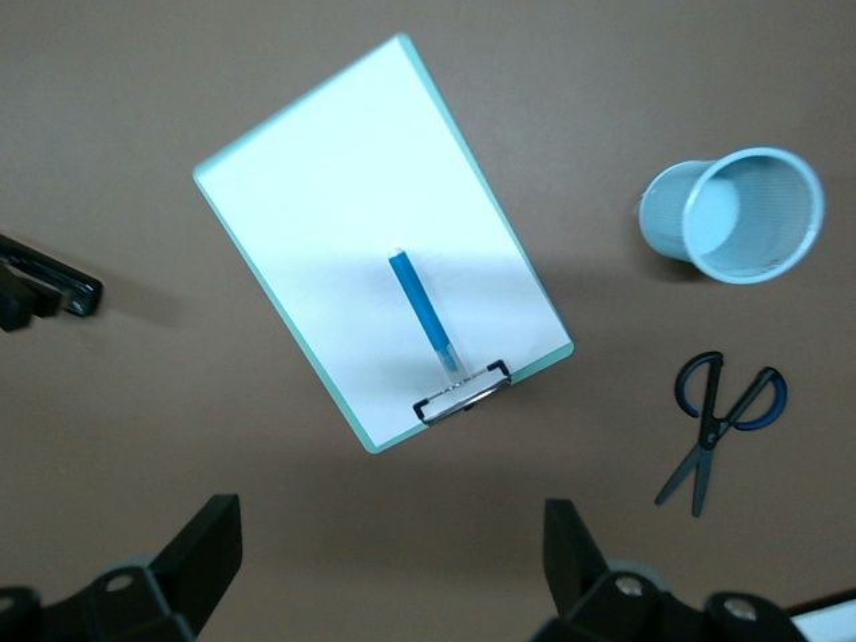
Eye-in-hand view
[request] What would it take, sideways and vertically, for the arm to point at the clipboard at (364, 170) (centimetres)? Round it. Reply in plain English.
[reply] To center the clipboard at (364, 170) on the tool axis, the gripper moves 4 cm to the left and 16 cm up.
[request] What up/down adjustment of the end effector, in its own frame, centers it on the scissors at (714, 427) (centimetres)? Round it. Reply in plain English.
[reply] The TCP, moving up or down in the tool frame to center on the scissors at (714, 427), needs to go 7 cm down.
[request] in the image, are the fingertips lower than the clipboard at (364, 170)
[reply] Yes.
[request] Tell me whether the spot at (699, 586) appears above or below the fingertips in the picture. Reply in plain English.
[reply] The spot at (699, 586) appears below the fingertips in the picture.
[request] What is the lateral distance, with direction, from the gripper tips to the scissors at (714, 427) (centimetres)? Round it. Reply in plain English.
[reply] Measured sideways from the fingers, the position of the scissors at (714, 427) is 27 cm to the right.
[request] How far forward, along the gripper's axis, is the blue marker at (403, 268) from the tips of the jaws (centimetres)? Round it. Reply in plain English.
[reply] The forward distance from the fingertips along the approach axis to the blue marker at (403, 268) is 30 cm.
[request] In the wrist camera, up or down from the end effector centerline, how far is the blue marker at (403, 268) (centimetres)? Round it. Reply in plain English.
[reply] From the hand camera's perspective, the blue marker at (403, 268) is offset from the gripper centerline by 7 cm up.
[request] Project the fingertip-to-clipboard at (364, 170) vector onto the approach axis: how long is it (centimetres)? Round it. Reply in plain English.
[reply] The approach depth from the fingertips to the clipboard at (364, 170) is about 30 cm.
